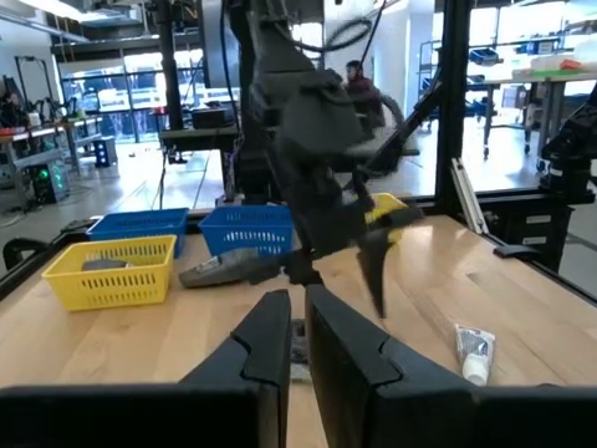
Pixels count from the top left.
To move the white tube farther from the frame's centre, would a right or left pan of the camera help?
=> left
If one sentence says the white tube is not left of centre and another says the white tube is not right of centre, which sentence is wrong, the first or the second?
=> the second
